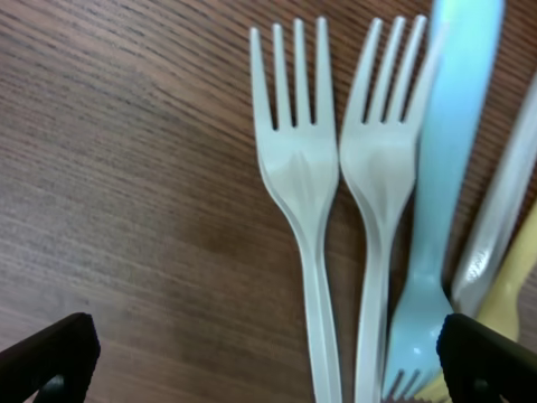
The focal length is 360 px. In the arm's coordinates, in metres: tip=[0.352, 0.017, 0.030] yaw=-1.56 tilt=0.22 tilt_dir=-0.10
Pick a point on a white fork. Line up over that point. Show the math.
White fork: pixel (297, 147)
Going straight down, the gripper lands at: (266, 265)
Error right in the picture ≈ 0.009 m
Error up in the picture ≈ 0.044 m
Picture right, in the arm's axes = (cos(yaw), sin(yaw)) = (cos(-1.56), sin(-1.56)) = (0.011, -1.000)
Picture up, in the arm's axes = (-sin(yaw), cos(yaw)) = (1.000, 0.011)
Move = error right × picture right + error up × picture up = 0.009 × (0.011, -1.000) + 0.044 × (1.000, 0.011) = (0.044, -0.009) m
New position = tip + move = (0.352, 0.017) + (0.044, -0.009) = (0.396, 0.008) m
Length of the move = √(0.044² + (-0.009)²) = 0.045 m
Already lined up (within 0.02 m)? 0.045 ≥ 0.02, so no
